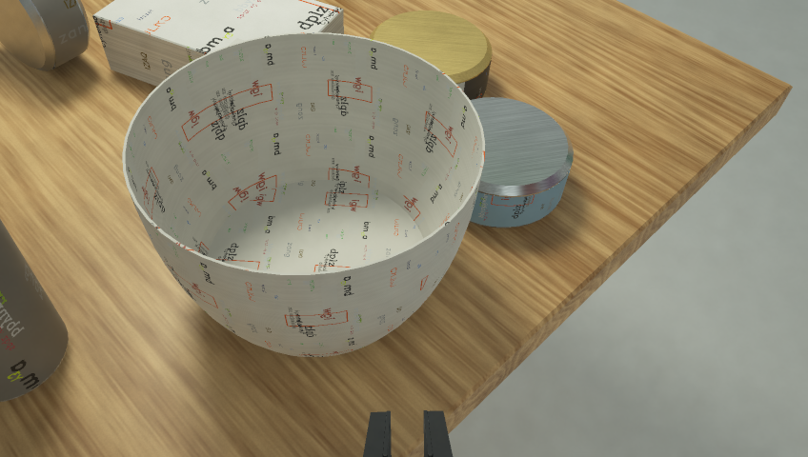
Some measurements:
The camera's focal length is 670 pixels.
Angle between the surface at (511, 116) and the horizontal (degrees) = 0
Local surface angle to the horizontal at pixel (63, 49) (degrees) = 68
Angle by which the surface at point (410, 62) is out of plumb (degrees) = 1
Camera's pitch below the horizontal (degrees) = 49
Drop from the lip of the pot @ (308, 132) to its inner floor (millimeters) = 89
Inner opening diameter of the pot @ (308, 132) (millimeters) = 154
